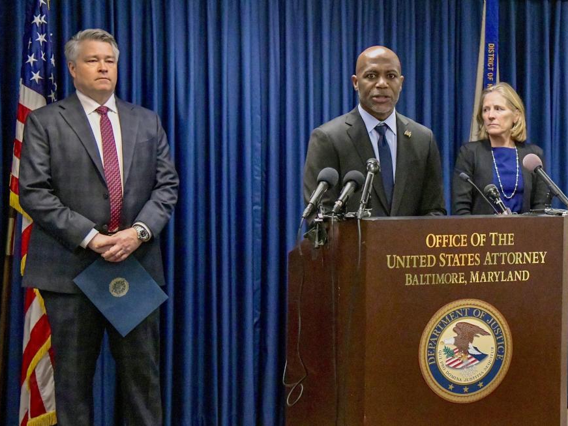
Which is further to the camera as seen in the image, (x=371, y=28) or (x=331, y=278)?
(x=371, y=28)

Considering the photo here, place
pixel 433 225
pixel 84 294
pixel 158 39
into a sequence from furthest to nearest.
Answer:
pixel 158 39, pixel 84 294, pixel 433 225

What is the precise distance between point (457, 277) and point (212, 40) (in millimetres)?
2283

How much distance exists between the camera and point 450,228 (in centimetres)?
174

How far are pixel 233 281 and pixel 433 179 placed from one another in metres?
1.55

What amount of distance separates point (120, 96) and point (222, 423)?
1884 millimetres

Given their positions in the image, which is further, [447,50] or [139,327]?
[447,50]

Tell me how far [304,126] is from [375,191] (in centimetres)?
160

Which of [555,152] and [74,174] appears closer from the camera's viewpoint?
[74,174]

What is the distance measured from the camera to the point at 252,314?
3.54m

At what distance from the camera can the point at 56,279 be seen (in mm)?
2586

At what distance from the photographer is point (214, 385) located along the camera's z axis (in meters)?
3.50

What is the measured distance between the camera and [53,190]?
2.64 m

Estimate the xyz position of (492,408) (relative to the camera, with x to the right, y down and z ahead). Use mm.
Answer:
(601, 561, 1791)

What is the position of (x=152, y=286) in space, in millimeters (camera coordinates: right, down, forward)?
(-567, 319, 2713)

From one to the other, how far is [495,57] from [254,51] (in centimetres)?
141

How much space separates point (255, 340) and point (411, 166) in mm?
1724

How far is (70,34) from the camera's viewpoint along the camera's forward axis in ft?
10.9

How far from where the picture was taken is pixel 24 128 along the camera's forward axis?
271 cm

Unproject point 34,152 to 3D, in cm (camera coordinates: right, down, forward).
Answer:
(-103, -25, 261)

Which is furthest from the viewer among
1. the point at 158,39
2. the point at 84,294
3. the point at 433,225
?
the point at 158,39

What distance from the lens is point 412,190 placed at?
7.46 ft

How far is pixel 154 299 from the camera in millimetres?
2702
